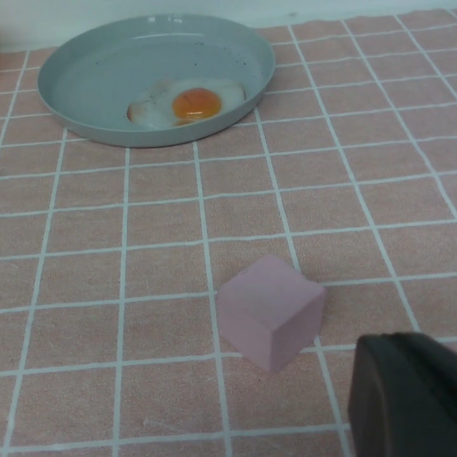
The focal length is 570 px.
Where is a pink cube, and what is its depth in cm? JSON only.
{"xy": [270, 311], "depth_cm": 24.6}
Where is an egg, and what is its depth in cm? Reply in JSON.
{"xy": [187, 103], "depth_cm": 43.2}
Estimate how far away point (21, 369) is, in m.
0.282
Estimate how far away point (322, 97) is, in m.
0.437
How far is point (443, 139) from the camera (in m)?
0.385
